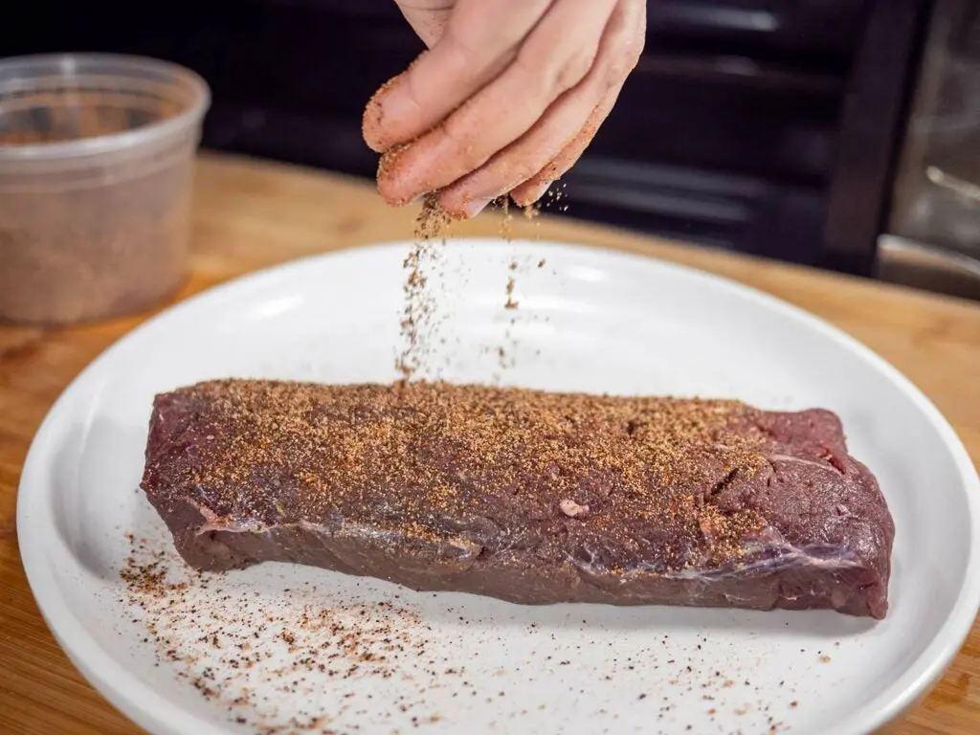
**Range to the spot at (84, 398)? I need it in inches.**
21.3 in

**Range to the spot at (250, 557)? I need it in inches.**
19.3 in

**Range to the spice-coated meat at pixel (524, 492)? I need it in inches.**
18.9 in

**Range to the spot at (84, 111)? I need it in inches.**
27.6 in

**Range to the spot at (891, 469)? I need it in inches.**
20.8 in

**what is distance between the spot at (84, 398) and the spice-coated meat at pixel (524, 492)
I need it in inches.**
6.9 in

